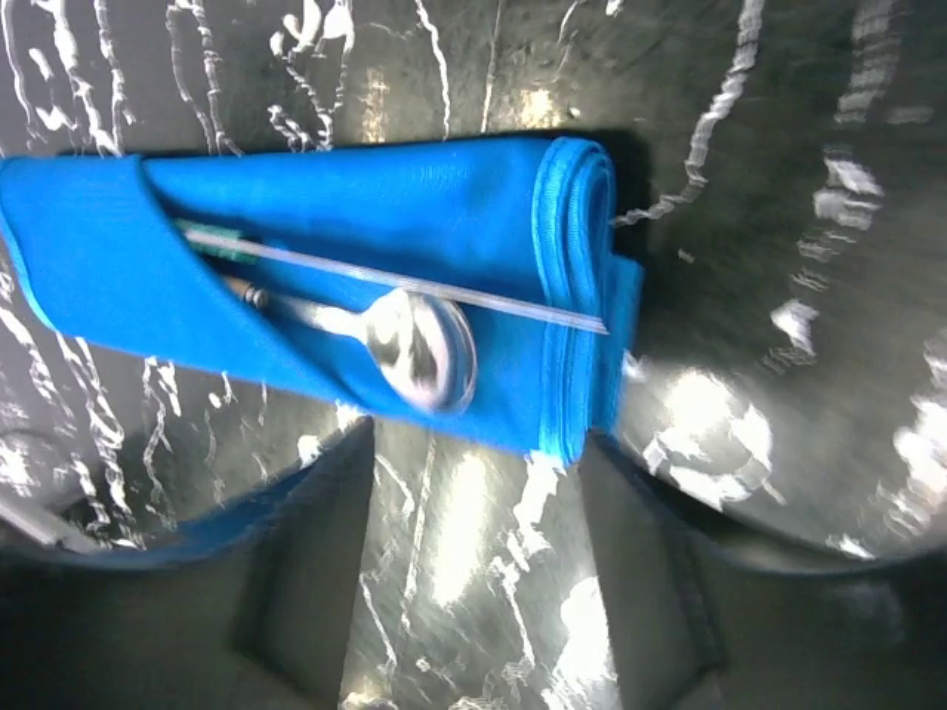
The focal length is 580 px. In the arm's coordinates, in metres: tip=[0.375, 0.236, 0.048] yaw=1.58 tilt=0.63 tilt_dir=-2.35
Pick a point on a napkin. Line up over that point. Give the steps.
Napkin: pixel (497, 215)
Where the gripper would land: (508, 400)
Gap right in the image ~ -0.004 m
Gap up in the image ~ 0.052 m
Image right, in the arm's axes = (cos(yaw), sin(yaw)) = (cos(1.58), sin(1.58)) = (-0.009, 1.000)
Image up, in the arm's axes = (-sin(yaw), cos(yaw)) = (-1.000, -0.009)
Move = gap right * image right + gap up * image up = -0.004 * (-0.009, 1.000) + 0.052 * (-1.000, -0.009) = (-0.052, -0.004) m
Target = tip + move = (0.375, 0.236) + (-0.052, -0.004) = (0.323, 0.232) m
Distance to move = sqrt((-0.052)**2 + (-0.004)**2) = 0.052 m
Lined up before moving (within 0.02 m)? 0.052 >= 0.02, so no
